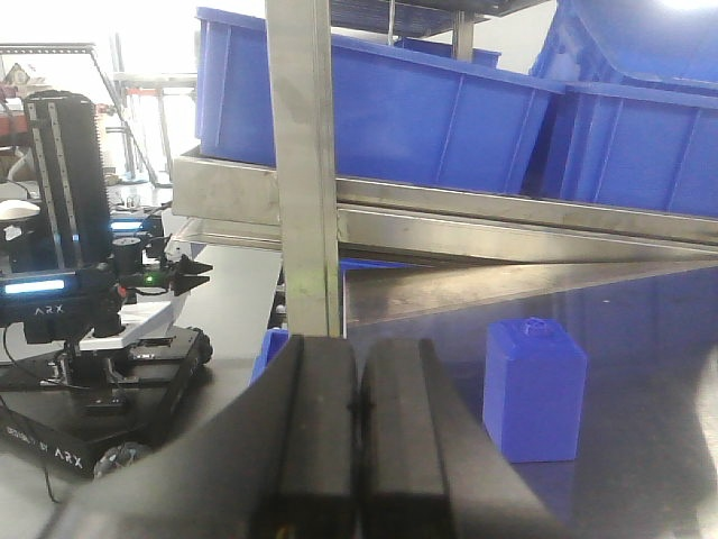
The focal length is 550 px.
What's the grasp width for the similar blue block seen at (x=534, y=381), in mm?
58 mm
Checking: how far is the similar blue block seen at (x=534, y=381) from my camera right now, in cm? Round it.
31 cm
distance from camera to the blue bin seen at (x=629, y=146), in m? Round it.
0.69 m
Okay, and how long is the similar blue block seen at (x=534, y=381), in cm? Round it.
8 cm
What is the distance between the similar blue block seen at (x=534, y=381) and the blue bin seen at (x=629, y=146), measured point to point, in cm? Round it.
50 cm
